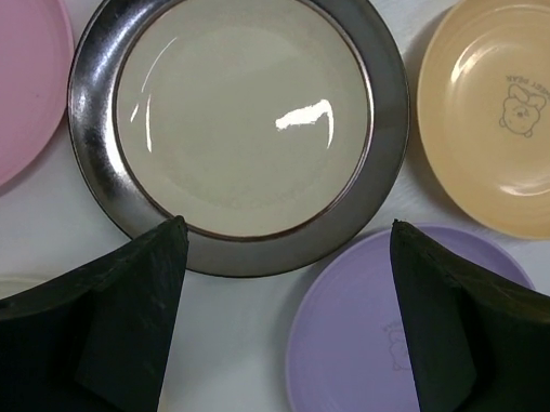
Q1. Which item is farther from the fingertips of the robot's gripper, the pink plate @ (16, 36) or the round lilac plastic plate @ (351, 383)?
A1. the pink plate

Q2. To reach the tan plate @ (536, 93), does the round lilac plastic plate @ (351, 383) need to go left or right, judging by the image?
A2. right

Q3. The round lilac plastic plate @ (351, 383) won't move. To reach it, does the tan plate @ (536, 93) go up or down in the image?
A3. down

